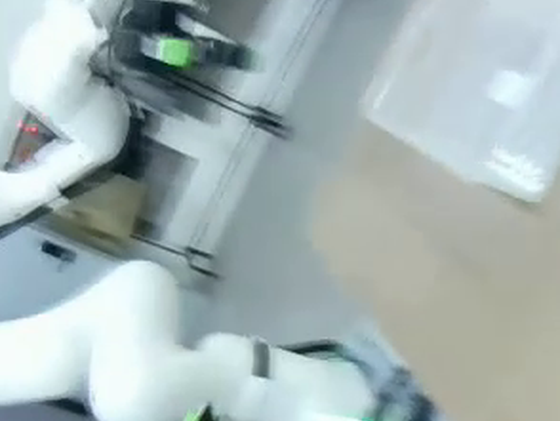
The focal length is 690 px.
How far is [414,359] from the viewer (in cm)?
66.4

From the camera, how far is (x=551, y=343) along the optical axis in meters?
0.503

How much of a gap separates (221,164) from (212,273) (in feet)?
2.205

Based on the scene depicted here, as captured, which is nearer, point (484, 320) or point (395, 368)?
point (484, 320)

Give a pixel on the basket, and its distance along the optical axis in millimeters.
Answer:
[501, 73], 698 millimeters

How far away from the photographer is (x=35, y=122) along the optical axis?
148.54 inches

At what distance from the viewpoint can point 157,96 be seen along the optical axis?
3892mm

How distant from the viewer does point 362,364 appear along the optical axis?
0.985m

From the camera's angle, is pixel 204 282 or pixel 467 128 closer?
pixel 467 128

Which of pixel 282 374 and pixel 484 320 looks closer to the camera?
pixel 484 320

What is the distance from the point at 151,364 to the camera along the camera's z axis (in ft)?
2.631

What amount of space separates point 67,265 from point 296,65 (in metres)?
1.741

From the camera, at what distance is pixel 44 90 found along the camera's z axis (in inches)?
32.03

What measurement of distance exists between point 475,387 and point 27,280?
3.623 metres

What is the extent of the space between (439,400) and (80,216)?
3.486 meters

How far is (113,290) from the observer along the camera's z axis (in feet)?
2.881

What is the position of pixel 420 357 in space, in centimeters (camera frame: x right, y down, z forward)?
(13.4, 14.4, 65.5)

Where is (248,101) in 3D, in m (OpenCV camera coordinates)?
(-0.193, -0.631, 4.022)
